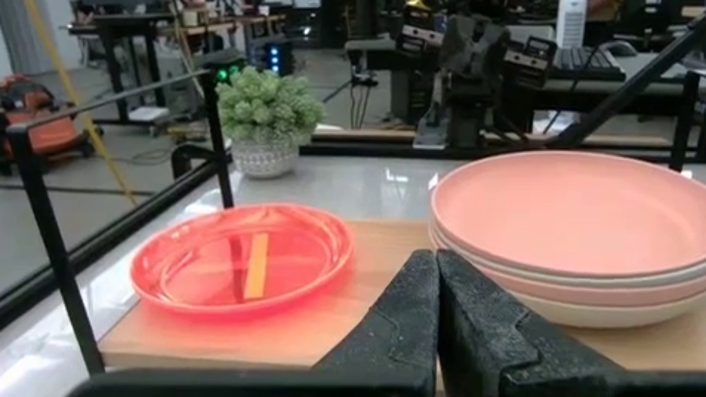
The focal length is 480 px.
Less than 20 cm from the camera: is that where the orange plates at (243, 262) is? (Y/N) N.
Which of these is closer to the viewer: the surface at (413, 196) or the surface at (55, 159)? surface at (413, 196)
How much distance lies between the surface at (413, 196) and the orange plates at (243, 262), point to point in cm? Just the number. 28.1
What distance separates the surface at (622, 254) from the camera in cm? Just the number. 29.8
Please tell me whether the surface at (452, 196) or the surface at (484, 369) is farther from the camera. surface at (452, 196)
